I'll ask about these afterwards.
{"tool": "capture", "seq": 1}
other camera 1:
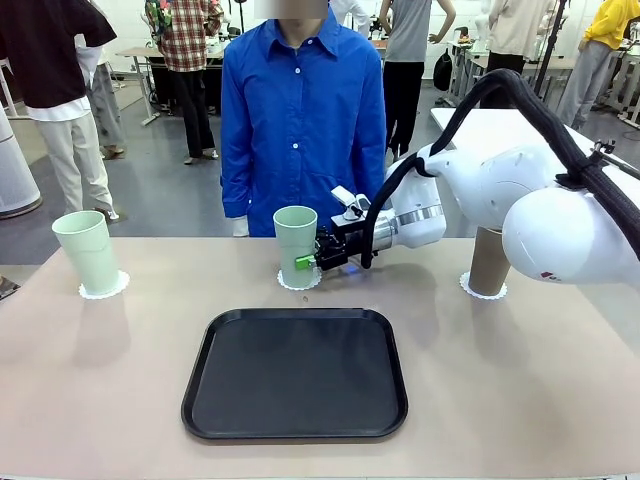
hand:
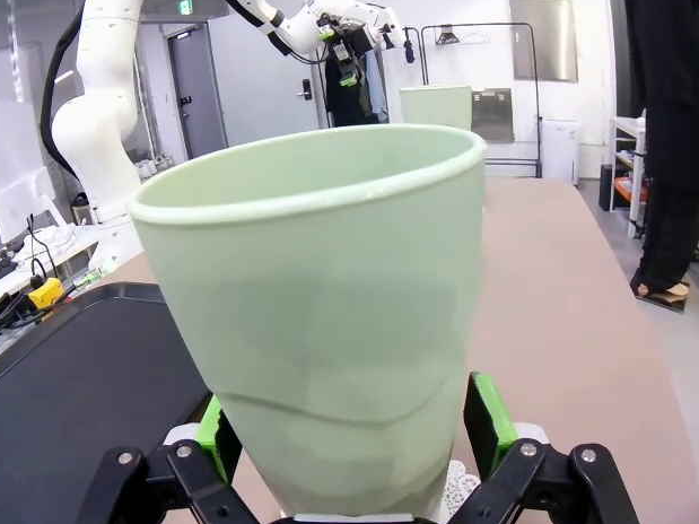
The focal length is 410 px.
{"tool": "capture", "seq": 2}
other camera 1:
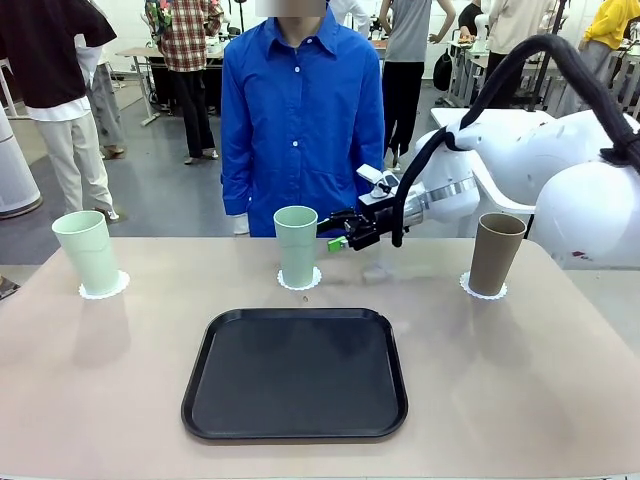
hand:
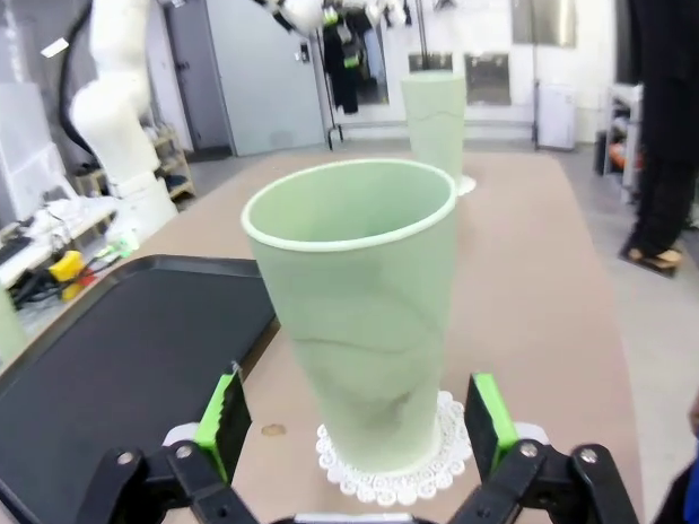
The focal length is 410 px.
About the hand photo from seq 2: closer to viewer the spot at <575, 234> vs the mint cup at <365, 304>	the mint cup at <365, 304>
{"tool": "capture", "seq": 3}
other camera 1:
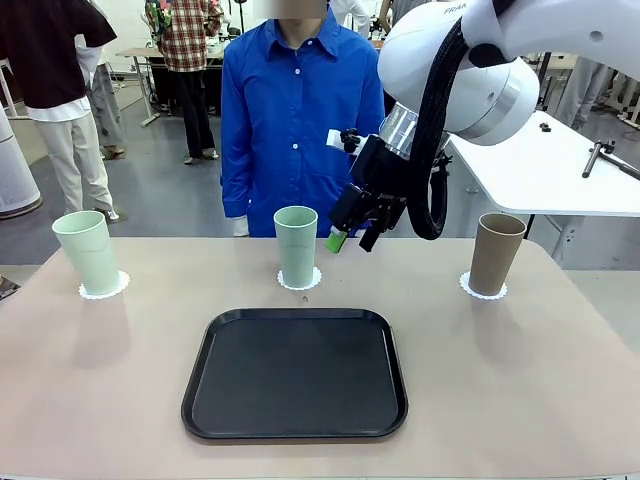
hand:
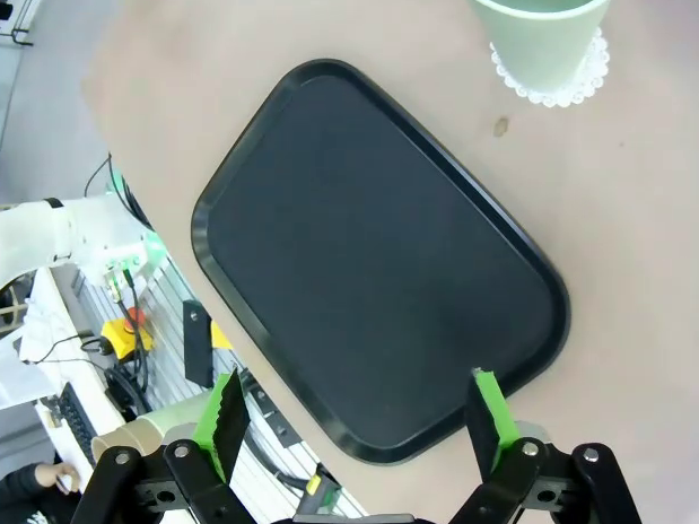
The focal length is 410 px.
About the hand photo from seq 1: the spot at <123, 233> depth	66.2 cm
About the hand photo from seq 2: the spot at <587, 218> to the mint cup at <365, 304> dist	253.0 cm
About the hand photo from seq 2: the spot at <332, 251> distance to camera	12.5 cm
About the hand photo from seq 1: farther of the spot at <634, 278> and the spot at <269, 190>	the spot at <634, 278>
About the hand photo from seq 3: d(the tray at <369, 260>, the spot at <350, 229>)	3.1 cm
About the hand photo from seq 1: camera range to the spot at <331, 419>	7.4 cm
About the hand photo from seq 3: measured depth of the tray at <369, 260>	35.0 cm
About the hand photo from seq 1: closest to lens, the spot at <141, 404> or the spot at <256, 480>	the spot at <256, 480>
